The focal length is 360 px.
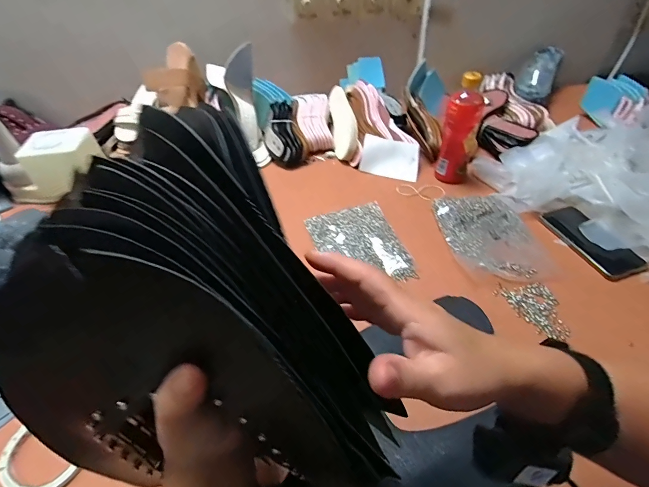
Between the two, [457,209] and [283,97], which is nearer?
[457,209]

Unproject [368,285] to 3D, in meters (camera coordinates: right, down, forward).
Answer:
(0.026, 0.025, 0.212)

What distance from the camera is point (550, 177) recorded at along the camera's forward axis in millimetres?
618

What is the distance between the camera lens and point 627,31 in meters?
0.851

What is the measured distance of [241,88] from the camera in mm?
817

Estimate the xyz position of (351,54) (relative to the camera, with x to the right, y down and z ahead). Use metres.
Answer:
(0.074, -0.510, 0.960)

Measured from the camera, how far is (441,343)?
196 millimetres

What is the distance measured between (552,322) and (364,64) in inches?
29.03

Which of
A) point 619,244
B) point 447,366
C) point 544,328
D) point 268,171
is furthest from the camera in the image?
point 268,171

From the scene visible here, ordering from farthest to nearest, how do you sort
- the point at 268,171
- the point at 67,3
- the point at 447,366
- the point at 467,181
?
the point at 67,3 → the point at 268,171 → the point at 467,181 → the point at 447,366

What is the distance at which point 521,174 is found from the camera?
65.6 centimetres

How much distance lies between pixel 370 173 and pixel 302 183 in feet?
0.495

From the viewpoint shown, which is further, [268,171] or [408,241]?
[268,171]

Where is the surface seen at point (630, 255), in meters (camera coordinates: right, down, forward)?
(0.464, 0.018, 0.541)

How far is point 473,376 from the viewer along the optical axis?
194mm

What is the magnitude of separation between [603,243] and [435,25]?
667 mm

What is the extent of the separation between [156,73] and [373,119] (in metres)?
0.487

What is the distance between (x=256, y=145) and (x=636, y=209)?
0.714 metres

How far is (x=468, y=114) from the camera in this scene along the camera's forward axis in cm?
63.2

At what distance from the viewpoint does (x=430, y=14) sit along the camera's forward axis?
0.893 metres

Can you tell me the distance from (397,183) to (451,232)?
176 millimetres

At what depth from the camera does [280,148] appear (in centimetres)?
78.0
